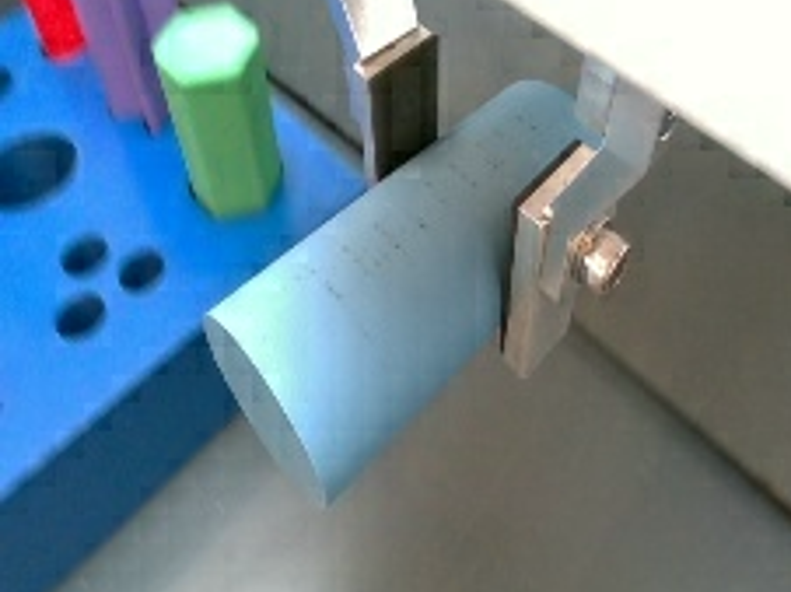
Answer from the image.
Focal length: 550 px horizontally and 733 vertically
A gripper closing on the green peg needs an opening of about 3.8 centimeters.
